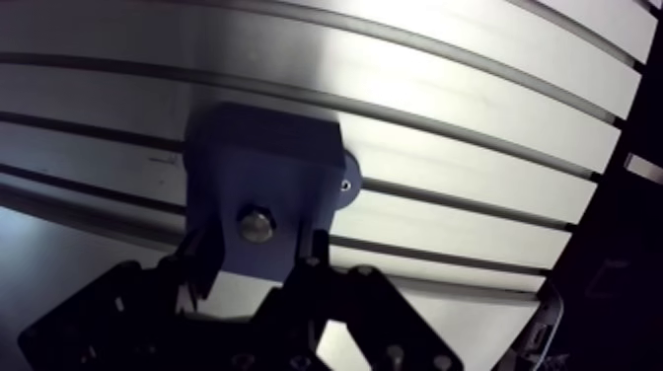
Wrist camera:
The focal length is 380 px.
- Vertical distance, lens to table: 22.8 centimetres
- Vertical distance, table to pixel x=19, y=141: 0.0 centimetres
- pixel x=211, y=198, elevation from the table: 7.6 centimetres
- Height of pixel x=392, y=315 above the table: 15.1 centimetres
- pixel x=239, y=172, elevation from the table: 7.4 centimetres
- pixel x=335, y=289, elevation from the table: 13.2 centimetres
